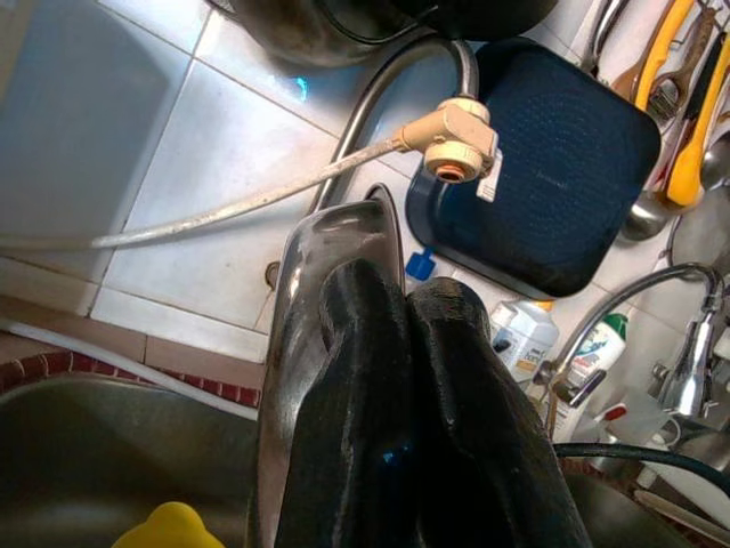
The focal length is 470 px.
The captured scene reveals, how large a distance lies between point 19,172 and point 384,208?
1.330 ft

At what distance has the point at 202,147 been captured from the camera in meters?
0.45

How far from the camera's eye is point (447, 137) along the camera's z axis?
11.99 inches

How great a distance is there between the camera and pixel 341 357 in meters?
0.07

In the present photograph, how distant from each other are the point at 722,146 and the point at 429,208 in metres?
0.45

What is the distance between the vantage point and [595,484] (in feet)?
2.26

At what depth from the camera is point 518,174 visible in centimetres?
51.3

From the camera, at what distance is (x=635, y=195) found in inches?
21.98

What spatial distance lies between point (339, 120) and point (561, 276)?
341 millimetres

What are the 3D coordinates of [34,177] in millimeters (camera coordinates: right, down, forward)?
(-292, -86, 399)

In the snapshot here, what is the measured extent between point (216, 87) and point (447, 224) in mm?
284

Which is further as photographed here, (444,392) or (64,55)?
(64,55)

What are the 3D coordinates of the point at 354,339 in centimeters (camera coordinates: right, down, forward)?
(-0.2, 1.0, 6.9)

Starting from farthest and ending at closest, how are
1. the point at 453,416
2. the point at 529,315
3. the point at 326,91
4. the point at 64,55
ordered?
the point at 529,315, the point at 326,91, the point at 64,55, the point at 453,416

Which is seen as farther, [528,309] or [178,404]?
[528,309]

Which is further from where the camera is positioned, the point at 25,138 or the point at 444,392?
the point at 25,138

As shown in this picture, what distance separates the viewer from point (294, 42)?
1.241ft

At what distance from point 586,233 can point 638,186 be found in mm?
83

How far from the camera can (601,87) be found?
0.50 m

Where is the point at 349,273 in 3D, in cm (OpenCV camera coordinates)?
(-0.3, 0.0, 9.3)

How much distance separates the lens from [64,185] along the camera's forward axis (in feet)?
1.34

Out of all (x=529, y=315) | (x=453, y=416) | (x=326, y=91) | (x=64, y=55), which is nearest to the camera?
(x=453, y=416)

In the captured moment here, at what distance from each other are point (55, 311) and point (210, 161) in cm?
20.6
